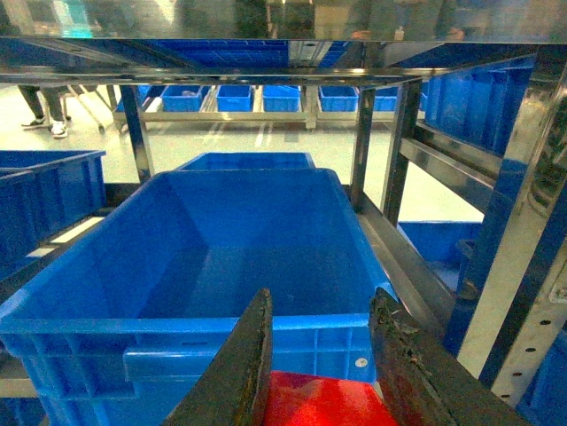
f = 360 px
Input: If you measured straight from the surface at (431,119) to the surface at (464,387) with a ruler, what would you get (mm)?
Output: 1078 mm
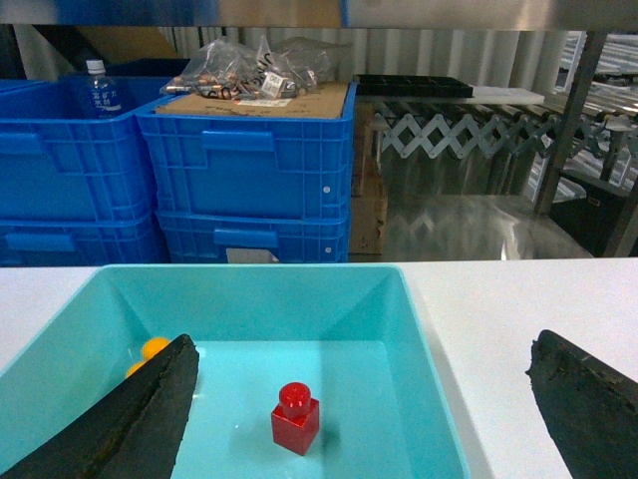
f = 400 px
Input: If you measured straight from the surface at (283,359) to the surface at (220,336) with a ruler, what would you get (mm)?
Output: 78 mm
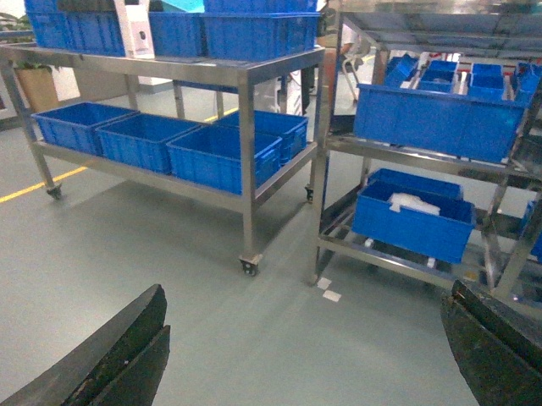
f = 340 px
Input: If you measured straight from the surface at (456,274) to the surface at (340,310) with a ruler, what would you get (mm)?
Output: 541 mm
